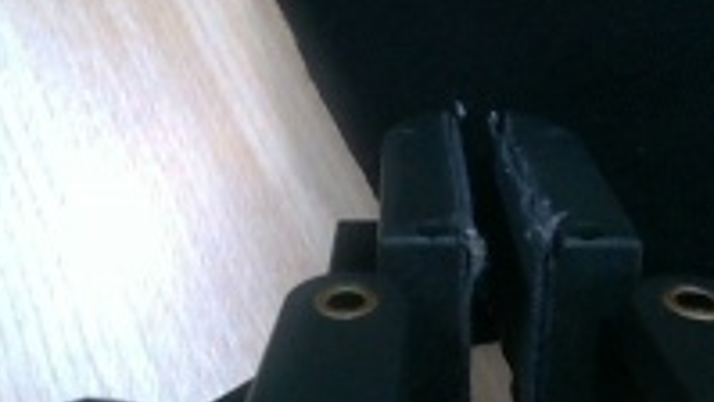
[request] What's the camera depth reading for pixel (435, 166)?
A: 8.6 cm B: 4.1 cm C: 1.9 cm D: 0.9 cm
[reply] A
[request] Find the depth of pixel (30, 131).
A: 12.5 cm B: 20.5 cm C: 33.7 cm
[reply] A
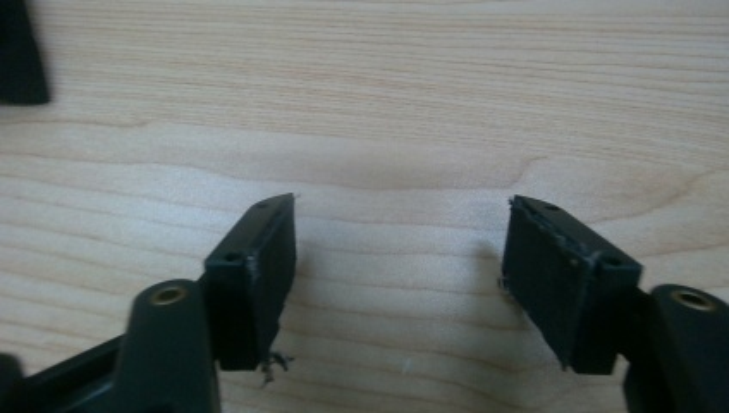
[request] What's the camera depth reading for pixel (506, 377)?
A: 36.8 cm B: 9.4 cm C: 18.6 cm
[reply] B
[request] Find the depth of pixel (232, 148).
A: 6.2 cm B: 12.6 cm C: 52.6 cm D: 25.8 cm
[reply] B
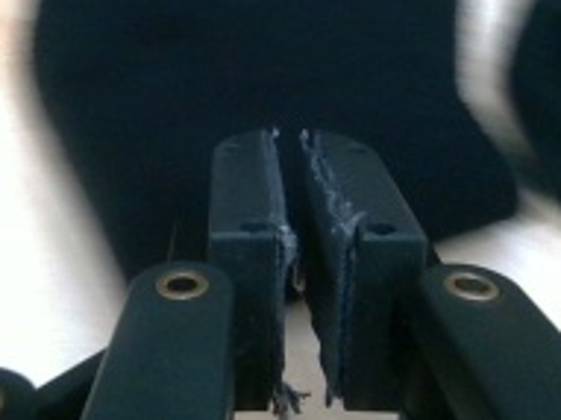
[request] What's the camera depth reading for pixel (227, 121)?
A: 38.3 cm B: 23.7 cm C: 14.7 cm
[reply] C
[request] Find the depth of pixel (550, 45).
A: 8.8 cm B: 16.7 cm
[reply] B
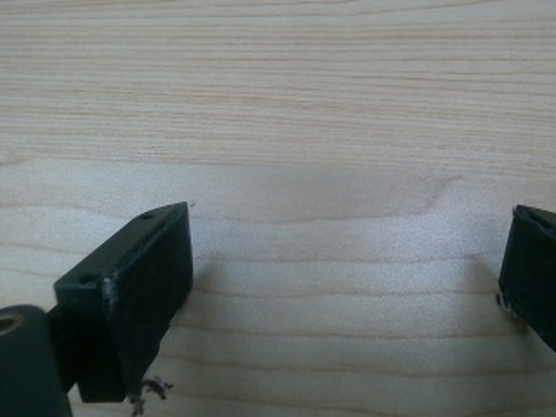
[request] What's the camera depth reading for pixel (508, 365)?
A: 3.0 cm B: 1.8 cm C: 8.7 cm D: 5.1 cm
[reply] C
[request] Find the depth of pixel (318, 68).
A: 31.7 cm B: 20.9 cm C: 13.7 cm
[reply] C
